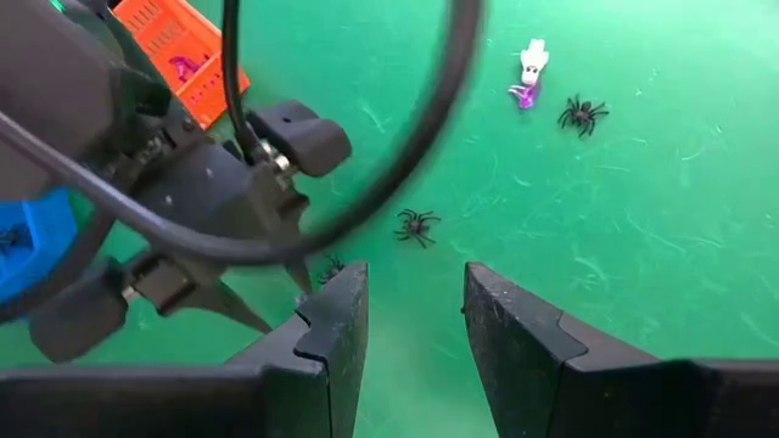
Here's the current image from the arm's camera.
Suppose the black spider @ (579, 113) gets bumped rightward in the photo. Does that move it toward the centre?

No

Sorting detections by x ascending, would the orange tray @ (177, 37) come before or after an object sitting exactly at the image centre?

Before

